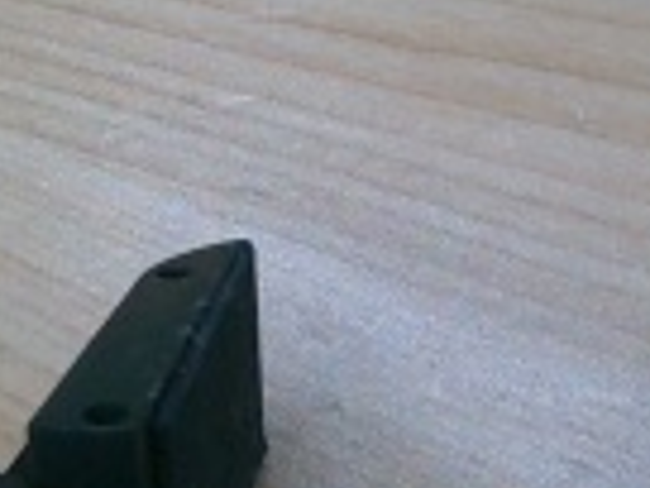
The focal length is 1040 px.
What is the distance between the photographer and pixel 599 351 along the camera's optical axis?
113 mm

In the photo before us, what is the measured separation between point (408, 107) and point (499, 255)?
24 millimetres

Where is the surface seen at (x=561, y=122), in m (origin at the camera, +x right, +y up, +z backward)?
(0.030, 0.015, -0.129)

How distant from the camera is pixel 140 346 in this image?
78 millimetres

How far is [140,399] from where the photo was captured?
70mm

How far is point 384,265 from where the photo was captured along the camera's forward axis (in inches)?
4.75

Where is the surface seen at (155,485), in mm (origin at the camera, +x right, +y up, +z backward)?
(-11, -16, -68)

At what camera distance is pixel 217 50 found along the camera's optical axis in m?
0.14

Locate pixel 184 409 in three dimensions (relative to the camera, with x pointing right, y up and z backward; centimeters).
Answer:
(-0.9, -1.1, -7.3)

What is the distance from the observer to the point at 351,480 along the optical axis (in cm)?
10.7

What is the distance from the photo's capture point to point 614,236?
0.12m

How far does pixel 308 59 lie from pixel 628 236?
4.8cm

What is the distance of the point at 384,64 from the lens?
0.14 metres

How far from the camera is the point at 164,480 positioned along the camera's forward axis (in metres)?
0.07

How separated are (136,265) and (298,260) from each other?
0.02 metres

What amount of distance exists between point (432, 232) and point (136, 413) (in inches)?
2.40
